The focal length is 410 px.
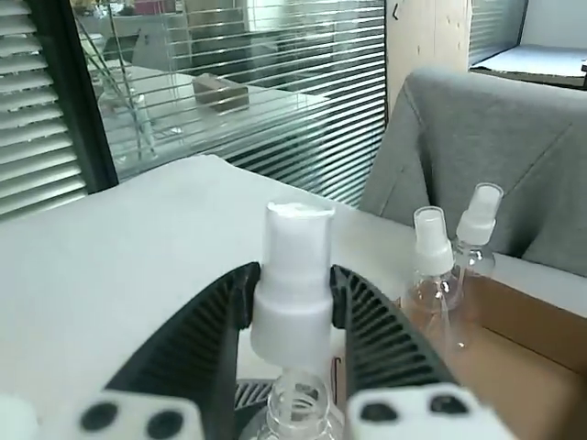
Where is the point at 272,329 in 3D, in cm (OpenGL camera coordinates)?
(-0.9, -3.3, -12.3)

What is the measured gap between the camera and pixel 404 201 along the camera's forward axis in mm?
518

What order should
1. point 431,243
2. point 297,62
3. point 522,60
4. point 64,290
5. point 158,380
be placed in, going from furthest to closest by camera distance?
point 522,60
point 297,62
point 64,290
point 431,243
point 158,380

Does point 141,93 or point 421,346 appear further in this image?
point 141,93

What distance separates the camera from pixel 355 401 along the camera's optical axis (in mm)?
77

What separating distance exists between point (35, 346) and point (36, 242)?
178 mm

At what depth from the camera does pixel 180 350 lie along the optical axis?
0.092m

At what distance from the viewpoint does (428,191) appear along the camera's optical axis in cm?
49.7

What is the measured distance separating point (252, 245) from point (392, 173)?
198 millimetres

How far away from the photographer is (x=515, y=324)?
1.105 ft

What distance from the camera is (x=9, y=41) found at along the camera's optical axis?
505mm

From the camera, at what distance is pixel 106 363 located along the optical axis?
1.105 feet

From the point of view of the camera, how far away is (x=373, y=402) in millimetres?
76

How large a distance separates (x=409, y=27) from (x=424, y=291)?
0.893 m

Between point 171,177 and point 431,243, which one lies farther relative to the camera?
point 171,177

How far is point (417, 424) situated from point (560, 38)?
1.832m

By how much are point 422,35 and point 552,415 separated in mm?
973

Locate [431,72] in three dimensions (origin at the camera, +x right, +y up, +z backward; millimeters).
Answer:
(133, 152, -428)

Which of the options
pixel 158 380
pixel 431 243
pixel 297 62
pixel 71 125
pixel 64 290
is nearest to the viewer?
pixel 158 380

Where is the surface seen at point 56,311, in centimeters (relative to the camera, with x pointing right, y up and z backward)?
(-23.0, -8.5, -38.8)

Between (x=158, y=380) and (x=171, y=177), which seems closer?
(x=158, y=380)

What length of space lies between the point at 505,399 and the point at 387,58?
2.833 ft

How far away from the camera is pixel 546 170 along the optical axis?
398 mm
